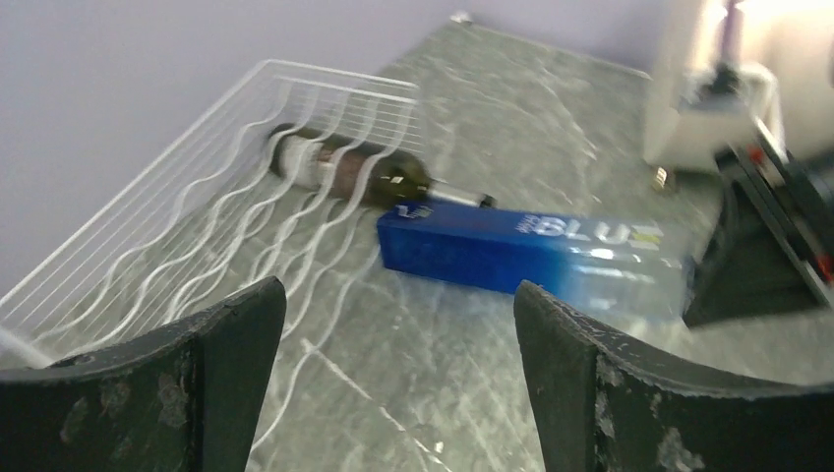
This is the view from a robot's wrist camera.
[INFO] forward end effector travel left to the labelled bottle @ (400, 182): 0.269 m.
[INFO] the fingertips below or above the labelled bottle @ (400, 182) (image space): Below.
